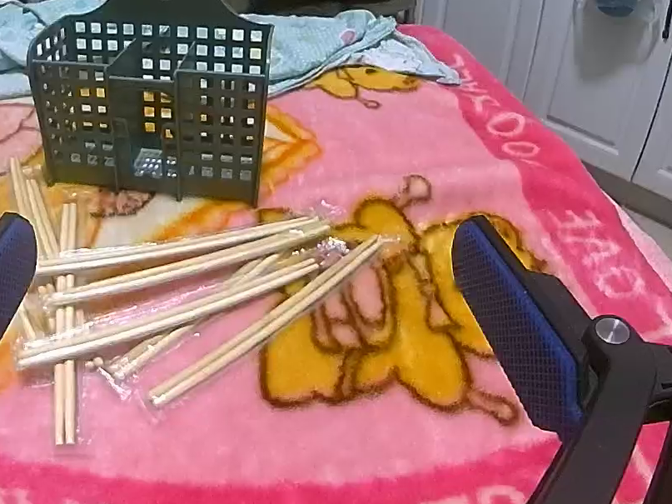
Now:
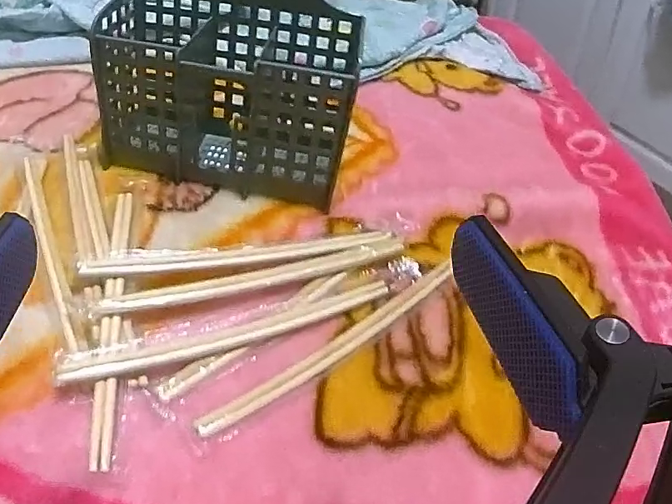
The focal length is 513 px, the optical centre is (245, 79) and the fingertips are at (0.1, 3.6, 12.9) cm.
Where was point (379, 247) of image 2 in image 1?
[307, 229]
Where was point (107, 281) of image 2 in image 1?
[58, 278]
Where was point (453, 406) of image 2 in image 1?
[392, 361]
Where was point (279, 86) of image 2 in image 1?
[200, 93]
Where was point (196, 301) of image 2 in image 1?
[140, 288]
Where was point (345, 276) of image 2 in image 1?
[277, 257]
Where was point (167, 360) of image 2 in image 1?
[119, 340]
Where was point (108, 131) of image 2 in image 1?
[50, 151]
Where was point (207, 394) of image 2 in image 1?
[158, 368]
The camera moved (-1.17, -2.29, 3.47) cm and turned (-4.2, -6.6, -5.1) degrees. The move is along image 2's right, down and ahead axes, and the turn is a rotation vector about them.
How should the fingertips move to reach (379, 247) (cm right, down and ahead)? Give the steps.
Same point in image 1: (307, 229)
Lens distortion: too large to triangulate
Depth by eye ≈ 30.5 cm
Right of the camera ≈ 8.5 cm
Down from the camera ≈ 10.6 cm
From the fingertips = (right, down, depth) - fingertips = (8.5, 10.6, 30.5) - (0.1, 3.6, 12.9) = (8.4, 7.0, 17.6) cm
Between the fingers? no
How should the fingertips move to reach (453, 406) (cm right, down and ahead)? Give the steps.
Same point in image 1: (392, 361)
Lens distortion: too large to triangulate
Depth by eye ≈ 20.8 cm
Right of the camera ≈ 10.7 cm
Down from the camera ≈ 16.8 cm
From the fingertips = (right, down, depth) - fingertips = (10.7, 16.8, 20.8) - (0.1, 3.6, 12.9) = (10.6, 13.2, 7.9) cm
Between the fingers? no
